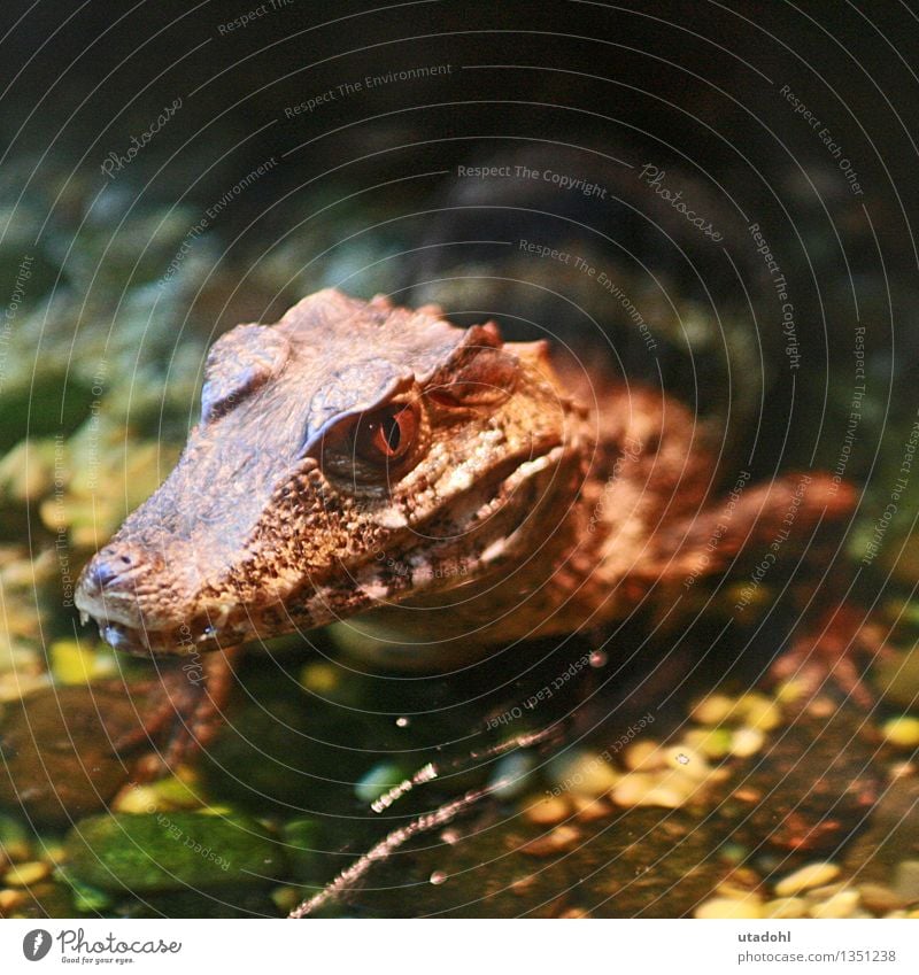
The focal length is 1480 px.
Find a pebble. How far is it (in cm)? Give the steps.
Location: (651, 790)
Opposite edges: (612, 790), (694, 790)
Span in the image = 694 - 612 = 82 px
Actual span: about 2.0 cm
Distance from the camera = focal length * actual span / span in the image = 1480 * 2.0 / 82 = 36.1 cm
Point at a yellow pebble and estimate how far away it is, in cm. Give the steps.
Location: (731, 908)
Opposite edges: (695, 910), (762, 907)
Span in the image = sqrt((762 - 695)^2 + (910 - 907)^2) = 67 px
Actual span: about 1.7 cm
Distance from the camera = focal length * actual span / span in the image = 1480 * 1.7 / 67 = 37.6 cm
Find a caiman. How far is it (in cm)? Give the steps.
Location: (426, 497)
Opposite edges: (122, 526), (846, 486)
Span in the image = sqrt((846 - 122)^2 + (526 - 486)^2) = 725 px
Actual span: about 17.0 cm
Distance from the camera = focal length * actual span / span in the image = 1480 * 17.0 / 725 = 34.7 cm
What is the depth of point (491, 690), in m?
0.363
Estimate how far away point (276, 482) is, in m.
0.330
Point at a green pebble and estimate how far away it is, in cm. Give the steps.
Location: (171, 851)
Opposite edges: (66, 851), (284, 853)
Span in the image = sqrt((284 - 66)^2 + (853 - 851)^2) = 218 px
Actual span: about 5.3 cm
Distance from the camera = focal length * actual span / span in the image = 1480 * 5.3 / 218 = 36.0 cm
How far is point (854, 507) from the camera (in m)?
0.366
